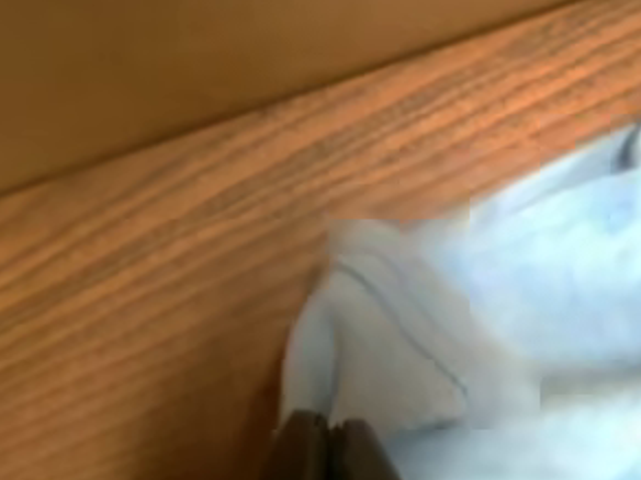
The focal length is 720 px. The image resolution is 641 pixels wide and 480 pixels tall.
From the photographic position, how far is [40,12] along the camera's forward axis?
148 mm

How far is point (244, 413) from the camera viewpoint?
19.9cm

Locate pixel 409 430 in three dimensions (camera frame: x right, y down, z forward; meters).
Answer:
(0.023, 0.050, 0.189)

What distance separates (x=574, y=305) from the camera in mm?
196

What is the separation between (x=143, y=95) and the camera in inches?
7.54

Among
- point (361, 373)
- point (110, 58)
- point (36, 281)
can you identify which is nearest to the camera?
point (110, 58)

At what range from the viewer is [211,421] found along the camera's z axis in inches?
7.86

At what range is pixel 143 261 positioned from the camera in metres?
0.212

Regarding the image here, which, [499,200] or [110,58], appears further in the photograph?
[499,200]

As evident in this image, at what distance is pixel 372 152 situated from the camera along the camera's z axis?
21.2 cm

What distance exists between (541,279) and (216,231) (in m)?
0.094

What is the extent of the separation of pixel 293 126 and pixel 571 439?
0.117 metres

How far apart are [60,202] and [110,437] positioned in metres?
0.072

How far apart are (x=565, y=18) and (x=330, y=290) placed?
111 millimetres

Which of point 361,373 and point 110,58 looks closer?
point 110,58

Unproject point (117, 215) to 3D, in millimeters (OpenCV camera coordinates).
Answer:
(-61, -7, 216)

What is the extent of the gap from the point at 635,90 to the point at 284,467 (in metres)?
0.177

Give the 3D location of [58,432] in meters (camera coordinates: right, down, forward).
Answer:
(-0.073, 0.054, 0.204)

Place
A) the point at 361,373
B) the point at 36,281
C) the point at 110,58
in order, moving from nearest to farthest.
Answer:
the point at 110,58 → the point at 361,373 → the point at 36,281

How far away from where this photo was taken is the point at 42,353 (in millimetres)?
209

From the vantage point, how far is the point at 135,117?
7.93 inches

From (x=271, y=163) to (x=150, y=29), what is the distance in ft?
0.203

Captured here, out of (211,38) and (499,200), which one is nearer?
(211,38)
